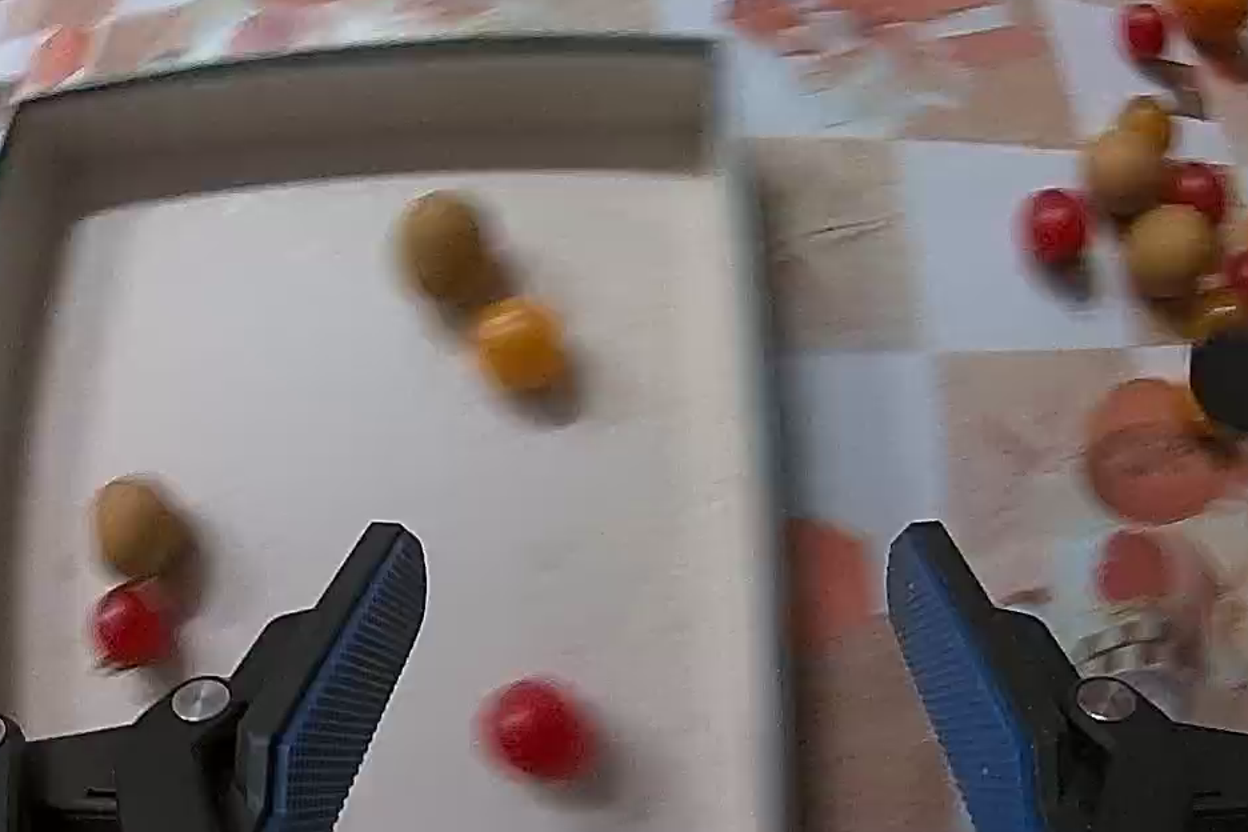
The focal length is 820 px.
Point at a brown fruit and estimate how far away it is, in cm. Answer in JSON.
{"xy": [446, 255], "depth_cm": 18.0}
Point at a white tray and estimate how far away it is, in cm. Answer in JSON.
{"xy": [186, 303], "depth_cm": 19.5}
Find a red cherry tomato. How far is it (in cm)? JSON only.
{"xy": [534, 730], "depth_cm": 14.7}
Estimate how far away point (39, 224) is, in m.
0.20
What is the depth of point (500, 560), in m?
0.18
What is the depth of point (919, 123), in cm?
22.4
